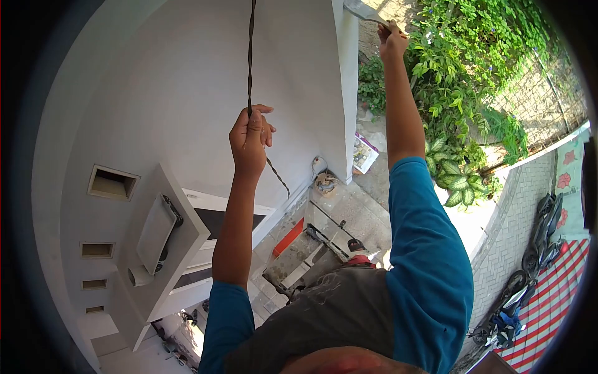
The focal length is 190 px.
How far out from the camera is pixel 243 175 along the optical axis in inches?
12.36

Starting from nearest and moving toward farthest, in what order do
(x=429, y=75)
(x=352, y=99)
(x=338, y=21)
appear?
(x=338, y=21) → (x=352, y=99) → (x=429, y=75)

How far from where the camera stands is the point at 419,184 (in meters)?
0.280

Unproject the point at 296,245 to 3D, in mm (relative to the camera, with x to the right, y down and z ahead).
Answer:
(-30, 230, 709)

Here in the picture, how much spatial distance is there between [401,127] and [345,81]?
0.428 metres

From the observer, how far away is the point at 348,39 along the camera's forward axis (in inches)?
18.75

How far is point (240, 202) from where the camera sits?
0.334 metres

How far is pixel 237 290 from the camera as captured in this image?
34.7cm

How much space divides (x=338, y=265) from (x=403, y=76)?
0.651 metres

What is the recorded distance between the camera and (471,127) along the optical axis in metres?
1.814

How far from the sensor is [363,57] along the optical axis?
2.351m

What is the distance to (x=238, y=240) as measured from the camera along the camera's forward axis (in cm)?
35.5

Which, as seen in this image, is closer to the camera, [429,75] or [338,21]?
[338,21]

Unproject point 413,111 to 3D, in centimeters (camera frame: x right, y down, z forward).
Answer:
(24.6, -16.6, 35.7)

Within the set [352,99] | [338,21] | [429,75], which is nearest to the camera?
[338,21]

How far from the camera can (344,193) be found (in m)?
2.564

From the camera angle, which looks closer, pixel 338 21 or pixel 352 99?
pixel 338 21

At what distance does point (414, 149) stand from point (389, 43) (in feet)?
0.941

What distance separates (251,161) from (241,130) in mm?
53

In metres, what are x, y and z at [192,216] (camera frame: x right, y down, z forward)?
(-0.391, 0.107, 0.585)

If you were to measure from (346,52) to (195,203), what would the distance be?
1.033 meters

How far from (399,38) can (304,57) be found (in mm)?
462
